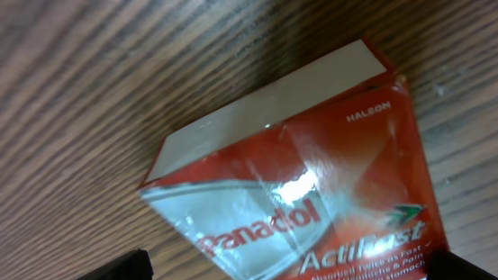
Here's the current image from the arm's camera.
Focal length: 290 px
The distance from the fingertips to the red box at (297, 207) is 2.8 cm.
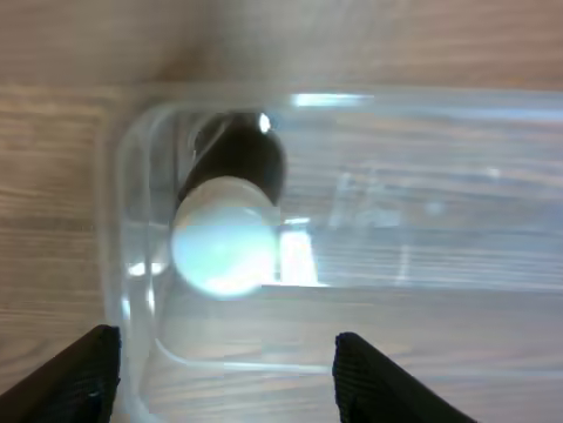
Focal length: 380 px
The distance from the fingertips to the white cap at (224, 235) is 2.8 cm.
